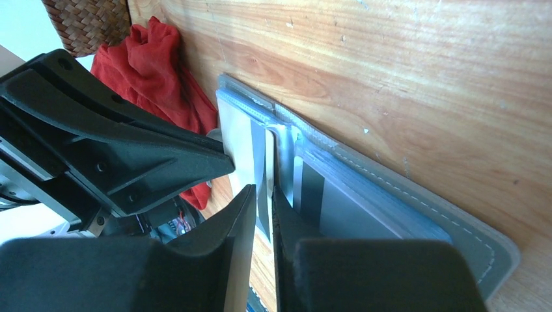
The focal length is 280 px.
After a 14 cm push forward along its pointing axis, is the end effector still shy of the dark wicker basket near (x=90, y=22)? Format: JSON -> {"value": true}
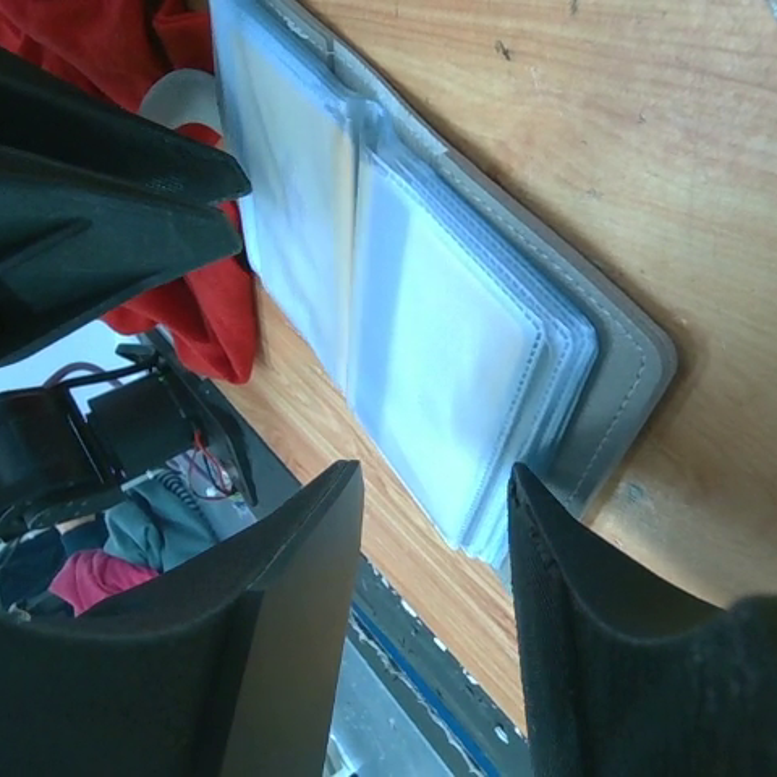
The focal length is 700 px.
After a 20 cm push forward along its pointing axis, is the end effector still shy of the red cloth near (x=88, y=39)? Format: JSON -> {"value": false}
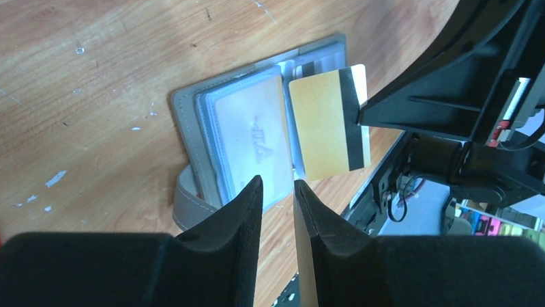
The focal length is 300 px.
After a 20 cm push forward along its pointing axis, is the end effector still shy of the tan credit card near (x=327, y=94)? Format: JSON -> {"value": false}
